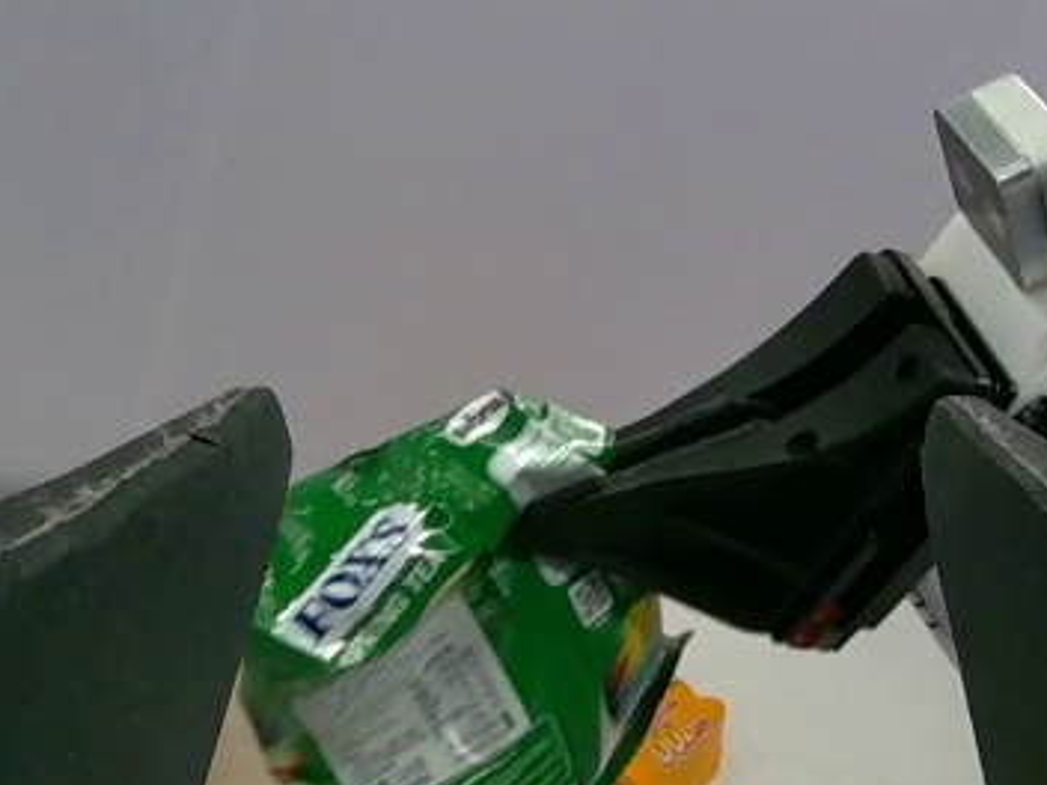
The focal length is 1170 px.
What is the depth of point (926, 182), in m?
1.001
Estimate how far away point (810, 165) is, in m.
0.955
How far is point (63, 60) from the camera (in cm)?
73.5
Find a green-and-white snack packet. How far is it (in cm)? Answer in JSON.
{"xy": [456, 694], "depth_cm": 29.5}
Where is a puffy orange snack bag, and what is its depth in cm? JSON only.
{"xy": [679, 759], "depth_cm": 81.3}
